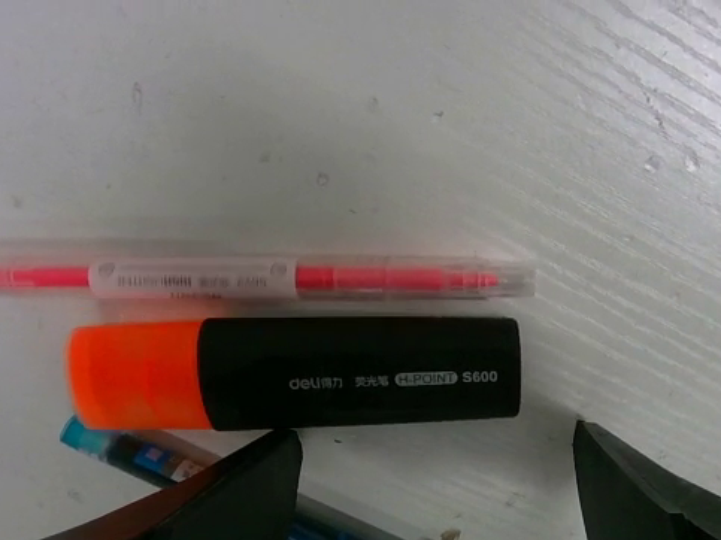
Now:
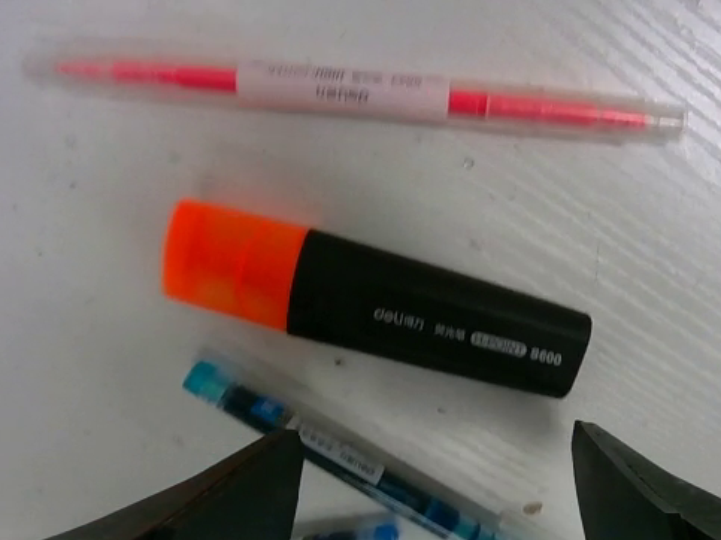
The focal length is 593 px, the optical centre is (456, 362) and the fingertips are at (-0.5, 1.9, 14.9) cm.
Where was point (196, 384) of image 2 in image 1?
[74, 437]
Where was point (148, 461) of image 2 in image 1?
[44, 519]
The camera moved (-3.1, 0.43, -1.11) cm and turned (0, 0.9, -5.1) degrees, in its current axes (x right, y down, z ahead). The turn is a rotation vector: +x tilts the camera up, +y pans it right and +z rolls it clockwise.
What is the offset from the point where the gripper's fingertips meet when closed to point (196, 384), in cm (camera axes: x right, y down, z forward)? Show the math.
Match in image 1: (74, 437)
Lens distortion: small
Corrected for the turn = (74, 437) rotated by (0, -0.9, 5.1) degrees = (55, 403)
Shift in x = 55 - 196 = -141 px
Pixels from centre = 55 - 456 = -401 px
Depth = (focal length · move right - pixels from centre · move ahead) / shift = (593 · (-3.1) - (-401) · (-1.11)) / (-141) = (-1838.3 - 445.11) / (-141) = -2283.41 / (-141) = 16.2 cm
Right of the camera = (x - centre x) · depth / focal length = (196 - 456) · 16.2 / 593 = -7.1 cm
Down from the camera = (y - centre y) · depth / focal length = (384 - 362) · 16.2 / 593 = 0.6 cm
From the fingertips = (right, down, depth) - fingertips = (-7.1, 0.6, 16.2) - (-0.5, 1.9, 14.9) = (-6.6, -1.3, 1.3) cm
Is that point where the fingertips would close? no
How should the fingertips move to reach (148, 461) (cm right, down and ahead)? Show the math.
Match in image 1: (44, 519)
Lens distortion: small
Corrected for the turn = (44, 519) rotated by (0, -0.9, 5.1) degrees = (18, 483)
Shift in x = 18 - 148 = -130 px
Pixels from centre = 18 - 456 = -438 px
Depth = (focal length · move right - pixels from centre · move ahead) / shift = (593 · (-3.1) - (-438) · (-1.11)) / (-130) = (-1838.3 - 486.18) / (-130) = -2324.48 / (-130) = 17.9 cm
Right of the camera = (x - centre x) · depth / focal length = (148 - 456) · 17.9 / 593 = -9.3 cm
Down from the camera = (y - centre y) · depth / focal length = (461 - 362) · 17.9 / 593 = 3.0 cm
From the fingertips = (right, down, depth) - fingertips = (-9.3, 3.0, 17.9) - (-0.5, 1.9, 14.9) = (-8.8, 1.1, 3.0) cm
Is that point where the fingertips would close? no
